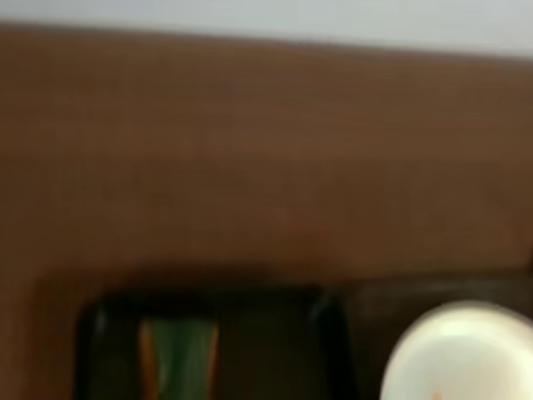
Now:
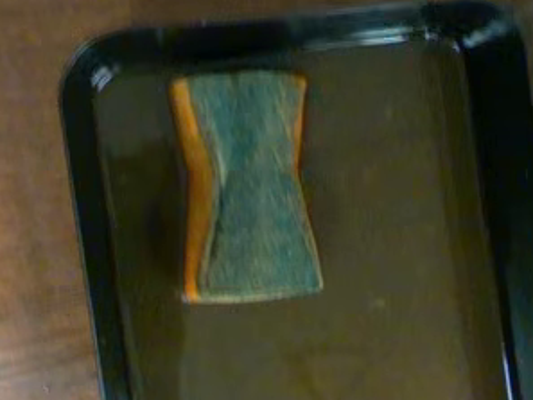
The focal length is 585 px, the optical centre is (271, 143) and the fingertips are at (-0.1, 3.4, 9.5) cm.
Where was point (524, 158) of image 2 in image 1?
[350, 388]
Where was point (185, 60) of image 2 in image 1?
[150, 312]
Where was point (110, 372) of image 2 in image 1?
out of view
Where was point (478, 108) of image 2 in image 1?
[325, 356]
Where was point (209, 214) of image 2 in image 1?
out of view
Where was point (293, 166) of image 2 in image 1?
[207, 382]
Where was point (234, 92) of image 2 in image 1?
[174, 330]
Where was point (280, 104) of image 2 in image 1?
[202, 341]
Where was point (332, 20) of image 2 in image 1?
[234, 292]
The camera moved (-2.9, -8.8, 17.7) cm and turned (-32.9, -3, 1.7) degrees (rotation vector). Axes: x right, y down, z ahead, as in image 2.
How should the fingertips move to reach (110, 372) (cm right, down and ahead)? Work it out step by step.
Match in image 1: out of view, so can't triangulate
Depth by eye ~ 24.2 cm
Right of the camera = (x - centre x) * depth / focal length = (110 - 271) * 24.2 / 585 = -6.7 cm
Down from the camera = (y - centre y) * depth / focal length = (372 - 143) * 24.2 / 585 = 9.5 cm
From the fingertips = (right, down, depth) - fingertips = (-6.7, 9.5, 24.2) - (-0.1, 3.4, 9.5) = (-6.6, 6.1, 14.7) cm
Between the fingers? no
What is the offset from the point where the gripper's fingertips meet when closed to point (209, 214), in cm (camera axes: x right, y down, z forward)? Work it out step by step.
Match in image 1: out of view, so can't triangulate
Depth by eye ~ 23.1 cm
Right of the camera = (x - centre x) * depth / focal length = (209 - 271) * 23.1 / 585 = -2.4 cm
Down from the camera = (y - centre y) * depth / focal length = (214 - 143) * 23.1 / 585 = 2.8 cm
From the fingertips = (right, down, depth) - fingertips = (-2.4, 2.8, 23.1) - (-0.1, 3.4, 9.5) = (-2.3, -0.6, 13.6) cm
Between the fingers? no
